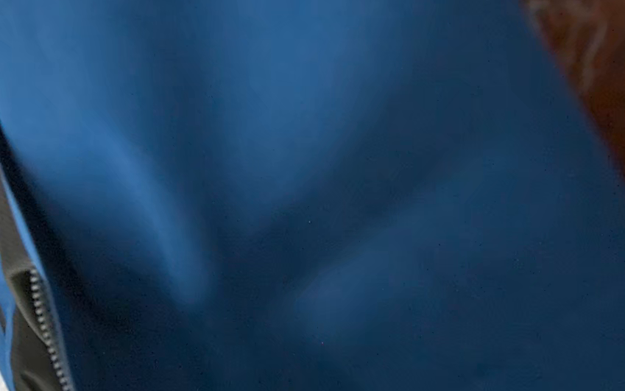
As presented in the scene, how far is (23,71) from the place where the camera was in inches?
3.60

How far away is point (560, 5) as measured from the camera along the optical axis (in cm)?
8.9

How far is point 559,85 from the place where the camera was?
86 millimetres

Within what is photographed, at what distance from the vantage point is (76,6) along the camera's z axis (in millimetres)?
89

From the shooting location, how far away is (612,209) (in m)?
0.08

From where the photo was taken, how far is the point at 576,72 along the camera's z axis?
0.09 meters
